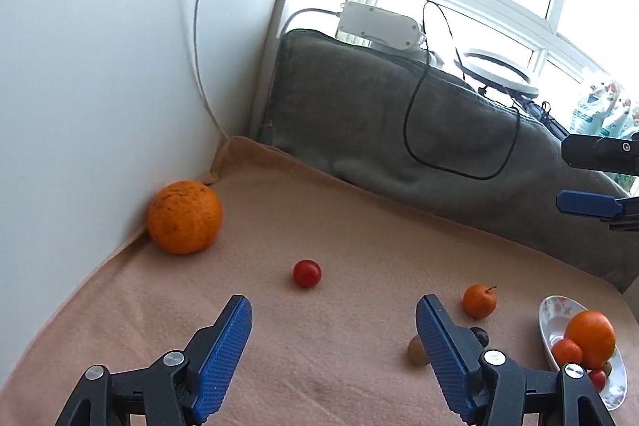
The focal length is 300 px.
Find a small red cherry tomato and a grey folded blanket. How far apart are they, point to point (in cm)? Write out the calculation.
Small red cherry tomato: at (307, 273), depth ≈ 25.0 cm
Grey folded blanket: at (387, 109), depth ≈ 35.2 cm
Difference across the image ≈ 20.8 cm
Depth difference = 35.2 - 25.0 = 10.2 cm
Total distance = √(difference across the image² + depth difference²) = √(20.8² + 10.2²) = 23.2 cm
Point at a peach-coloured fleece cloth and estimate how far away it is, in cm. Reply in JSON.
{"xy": [291, 383], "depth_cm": 17.6}
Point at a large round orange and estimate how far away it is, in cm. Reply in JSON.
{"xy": [185, 217], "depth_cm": 22.2}
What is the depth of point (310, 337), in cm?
21.3
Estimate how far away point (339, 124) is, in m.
0.381
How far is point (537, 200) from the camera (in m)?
0.355
